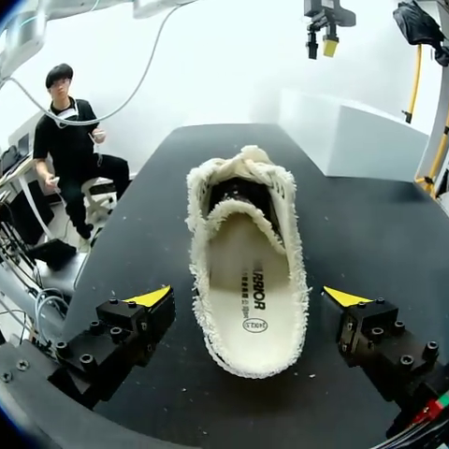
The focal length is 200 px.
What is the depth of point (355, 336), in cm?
6.1
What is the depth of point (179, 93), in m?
1.219
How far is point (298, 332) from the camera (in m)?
0.110
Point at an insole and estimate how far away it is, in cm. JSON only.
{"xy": [254, 311], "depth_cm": 12.8}
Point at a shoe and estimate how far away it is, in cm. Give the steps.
Pixel: (246, 266)
Opposite edges: (190, 268), (302, 258)
Span in pixels = √((302 − 190)² + (268 − 258)²) = 112 px
True span ≈ 7.7 cm
Distance from the camera = focal length × true span ÷ span in pixels = 200 × 7.7 ÷ 112 = 13.8 cm
